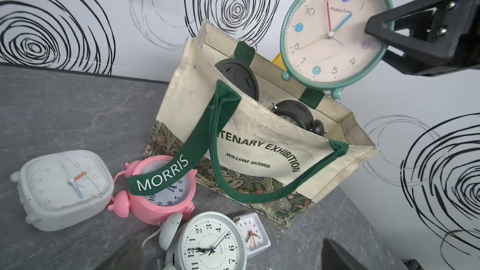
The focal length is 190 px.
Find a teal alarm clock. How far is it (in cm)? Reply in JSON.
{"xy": [329, 52], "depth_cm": 24.4}
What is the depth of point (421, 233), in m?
0.538
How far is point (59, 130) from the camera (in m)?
0.340
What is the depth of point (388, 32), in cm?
20.5
